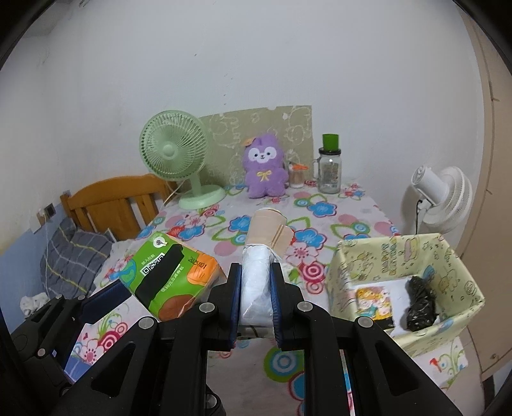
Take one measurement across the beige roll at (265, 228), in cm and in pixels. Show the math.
Actual size ~ 3.1 cm
Endpoints: (249, 224), (292, 237)
Size in pixels = sqrt((292 - 249)**2 + (237 - 224)**2) = 45 px
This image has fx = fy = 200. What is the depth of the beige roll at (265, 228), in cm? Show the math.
Depth = focal length * actual size / size in pixels = 200 * 3.1 / 45 = 13.8 cm
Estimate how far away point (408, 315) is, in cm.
18.4
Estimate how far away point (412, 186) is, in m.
0.673
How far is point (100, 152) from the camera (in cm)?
71.8
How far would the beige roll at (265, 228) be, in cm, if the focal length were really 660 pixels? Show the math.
Depth = focal length * actual size / size in pixels = 660 * 3.1 / 45 = 45.5 cm
